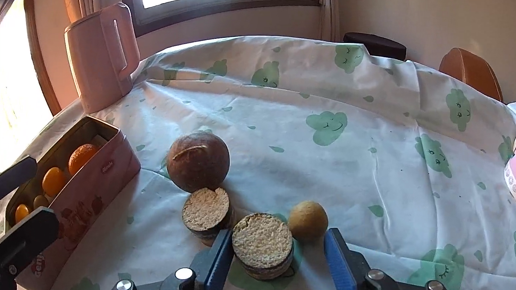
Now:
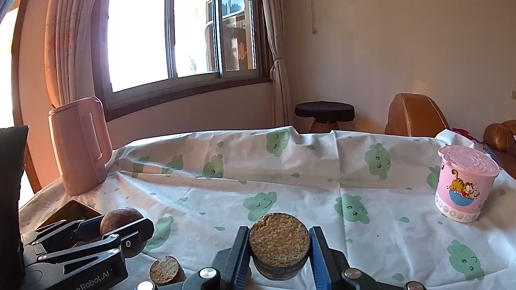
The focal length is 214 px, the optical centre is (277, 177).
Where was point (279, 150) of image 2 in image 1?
[351, 66]
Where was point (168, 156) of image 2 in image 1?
[208, 61]
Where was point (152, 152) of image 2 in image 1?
[189, 57]
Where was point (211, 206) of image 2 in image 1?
[264, 120]
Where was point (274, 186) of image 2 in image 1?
[343, 107]
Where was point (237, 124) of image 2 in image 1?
hidden
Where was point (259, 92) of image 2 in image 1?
[307, 14]
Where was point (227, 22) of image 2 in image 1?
out of view
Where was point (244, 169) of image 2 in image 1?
[306, 81]
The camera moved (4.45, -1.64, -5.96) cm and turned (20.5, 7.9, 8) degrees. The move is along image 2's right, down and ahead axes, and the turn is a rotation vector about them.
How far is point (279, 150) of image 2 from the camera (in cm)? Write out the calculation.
In image 1: (351, 66)
Lens distortion: too large to triangulate
Estimated depth ≈ 36.3 cm
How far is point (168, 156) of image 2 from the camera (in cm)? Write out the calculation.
In image 1: (208, 61)
Lens distortion: too large to triangulate
Estimated depth ≈ 40.4 cm
